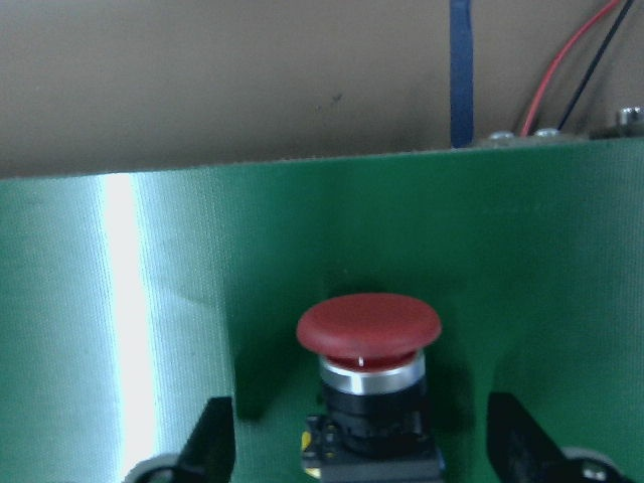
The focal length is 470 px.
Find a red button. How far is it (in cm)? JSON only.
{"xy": [365, 331], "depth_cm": 12.7}
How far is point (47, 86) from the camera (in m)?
0.213
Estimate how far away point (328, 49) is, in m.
0.209
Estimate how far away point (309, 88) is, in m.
0.210
